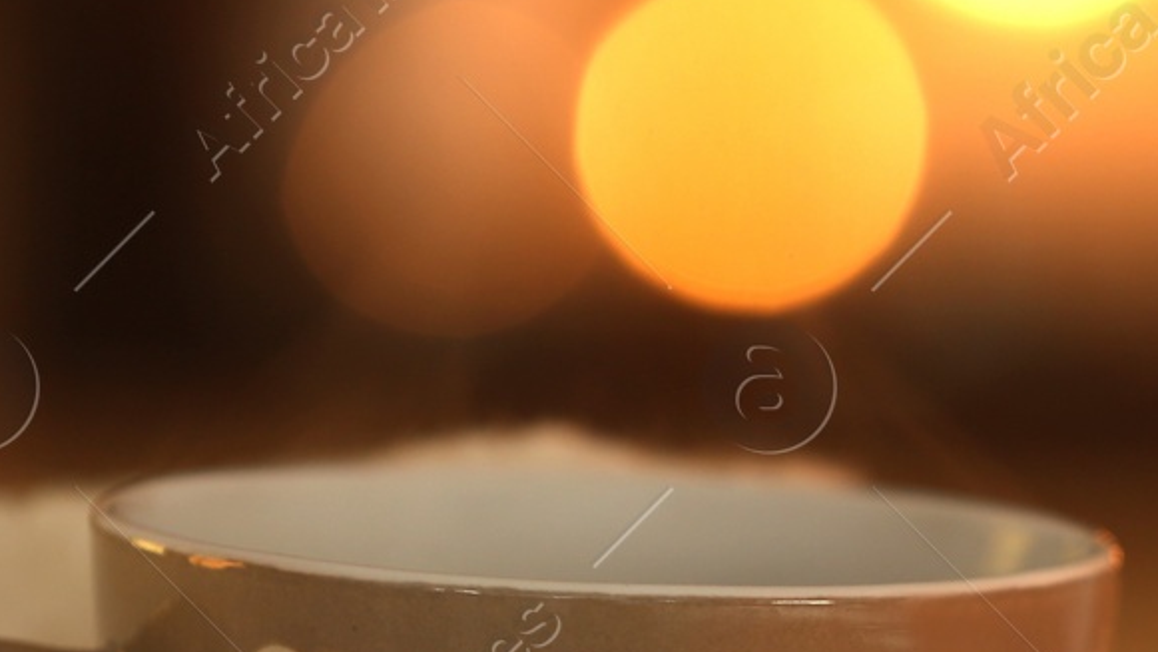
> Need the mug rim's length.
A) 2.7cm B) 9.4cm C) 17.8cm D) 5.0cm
B) 9.4cm
